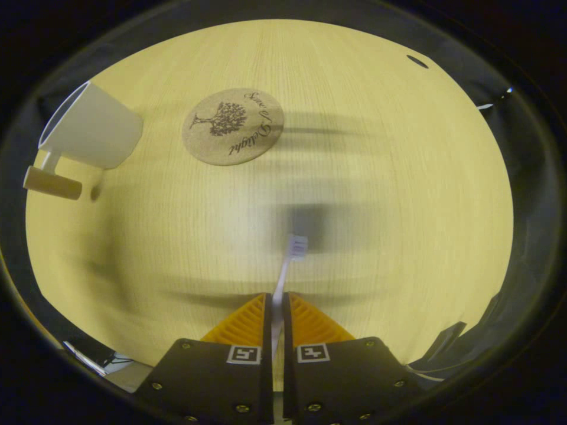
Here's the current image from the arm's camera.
[INFO] the coaster at 233,126 camera range: 14.4 centimetres
[INFO] depth to the spot at pixel 140,329: 12.5 centimetres
[INFO] measured distance the coaster at 233,126 to the white toothbrush at 297,247: 12.7 centimetres
[INFO] the spot at pixel 366,166 z-depth: 15.2 centimetres
[INFO] the white toothbrush at 297,247 depth (from camera): 14.3 centimetres
[INFO] the spot at pixel 192,188 distance to camera: 14.3 centimetres
[INFO] the spot at pixel 282,262 distance to camera: 14.1 centimetres
